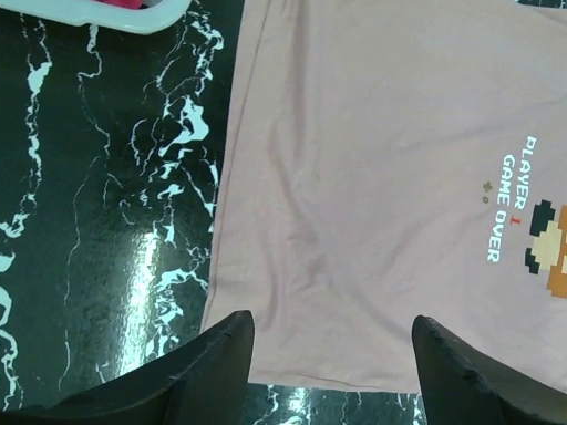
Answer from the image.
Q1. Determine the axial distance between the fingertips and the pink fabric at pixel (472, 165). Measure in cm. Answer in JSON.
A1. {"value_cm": 29.3}

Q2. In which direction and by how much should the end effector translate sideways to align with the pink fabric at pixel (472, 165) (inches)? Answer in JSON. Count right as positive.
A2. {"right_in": 5.5}

